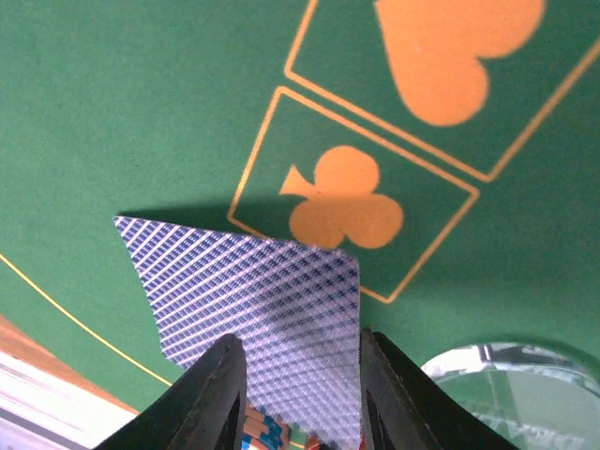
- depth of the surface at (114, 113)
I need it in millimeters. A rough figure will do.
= 101
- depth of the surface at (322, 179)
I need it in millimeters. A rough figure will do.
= 96
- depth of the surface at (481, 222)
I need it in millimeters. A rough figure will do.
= 92
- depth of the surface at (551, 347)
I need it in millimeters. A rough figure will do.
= 105
